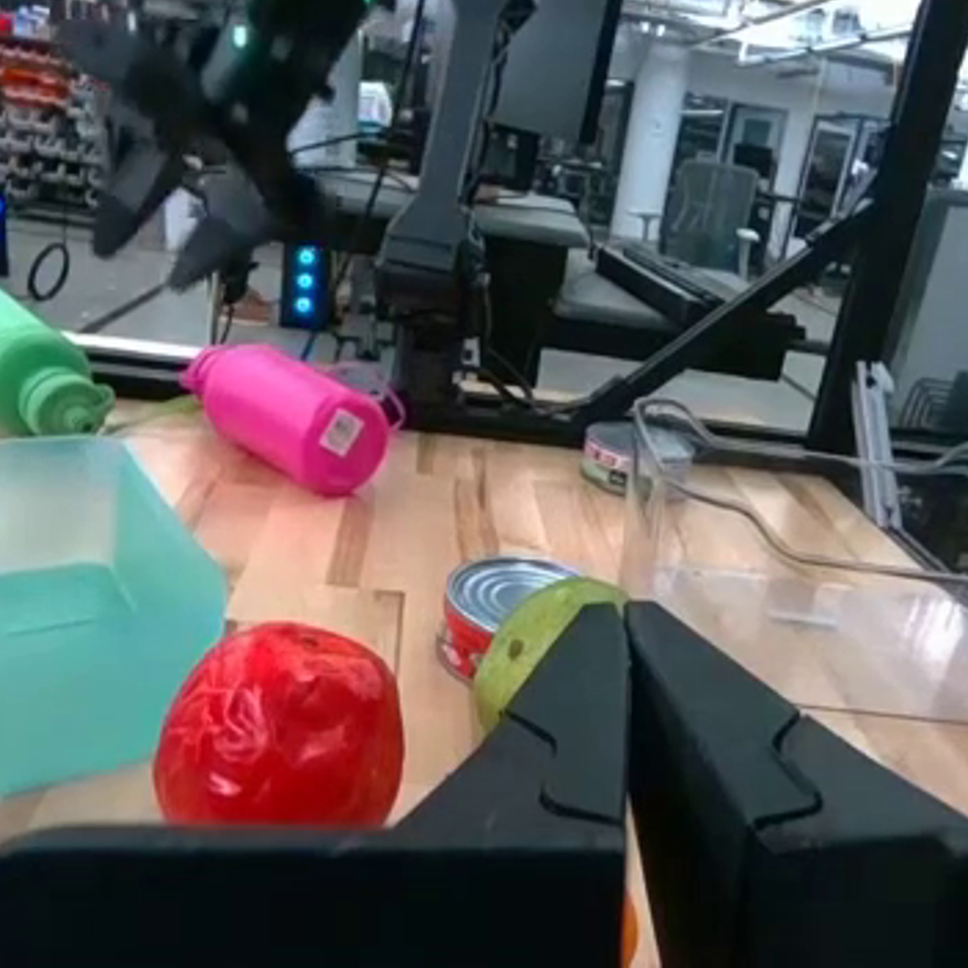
In a left-to-right scan of the image, is the apple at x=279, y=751 met before or after the midpoint?

before

To spot the apple near the beginning of an edge-to-edge sweep of the photo, should the sweep begin at the right or left edge?

left

